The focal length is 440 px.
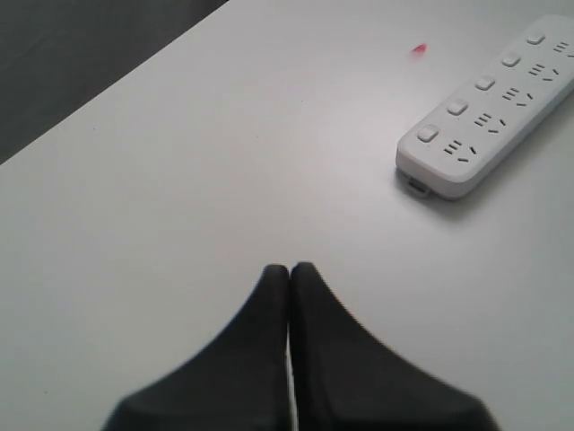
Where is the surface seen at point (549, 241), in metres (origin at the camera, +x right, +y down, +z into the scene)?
(0.203, 0.035, 0.343)

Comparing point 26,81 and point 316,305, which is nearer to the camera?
point 316,305

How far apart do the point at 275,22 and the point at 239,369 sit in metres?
0.578

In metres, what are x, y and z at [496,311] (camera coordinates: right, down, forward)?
(0.151, 0.083, 0.318)

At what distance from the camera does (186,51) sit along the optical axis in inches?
22.96

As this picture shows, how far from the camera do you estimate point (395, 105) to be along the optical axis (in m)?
0.457

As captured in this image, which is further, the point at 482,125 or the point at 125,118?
the point at 125,118

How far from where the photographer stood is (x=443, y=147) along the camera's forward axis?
37.5 centimetres

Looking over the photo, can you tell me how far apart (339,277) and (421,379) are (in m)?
0.293

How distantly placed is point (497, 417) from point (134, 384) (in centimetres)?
25.1

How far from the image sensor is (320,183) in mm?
414

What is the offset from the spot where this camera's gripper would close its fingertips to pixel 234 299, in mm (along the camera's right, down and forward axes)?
(-43, 53, 239)

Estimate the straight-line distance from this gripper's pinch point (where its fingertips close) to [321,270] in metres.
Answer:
0.244

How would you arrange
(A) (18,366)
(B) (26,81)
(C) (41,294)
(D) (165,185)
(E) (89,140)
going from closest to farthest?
1. (A) (18,366)
2. (C) (41,294)
3. (D) (165,185)
4. (E) (89,140)
5. (B) (26,81)

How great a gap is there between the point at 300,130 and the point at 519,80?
209 millimetres

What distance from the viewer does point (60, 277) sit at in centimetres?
40.2

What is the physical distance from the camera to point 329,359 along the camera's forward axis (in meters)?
0.071

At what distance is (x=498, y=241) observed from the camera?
35.0 cm

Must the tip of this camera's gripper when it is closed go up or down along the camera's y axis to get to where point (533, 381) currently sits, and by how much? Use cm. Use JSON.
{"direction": "down", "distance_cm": 8.8}

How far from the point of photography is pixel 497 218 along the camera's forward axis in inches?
14.24

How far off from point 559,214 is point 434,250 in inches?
4.04

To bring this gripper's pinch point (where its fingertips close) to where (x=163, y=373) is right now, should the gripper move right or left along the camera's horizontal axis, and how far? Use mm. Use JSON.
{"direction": "left", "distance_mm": 93}

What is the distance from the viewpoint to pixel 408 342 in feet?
1.035

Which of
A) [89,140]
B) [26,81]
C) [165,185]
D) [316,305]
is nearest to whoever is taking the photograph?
[316,305]

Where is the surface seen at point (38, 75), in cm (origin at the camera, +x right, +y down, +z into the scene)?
(-55.6, -26.9, 100.4)

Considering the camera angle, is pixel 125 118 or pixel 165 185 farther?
pixel 125 118

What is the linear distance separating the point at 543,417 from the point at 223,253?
0.841ft
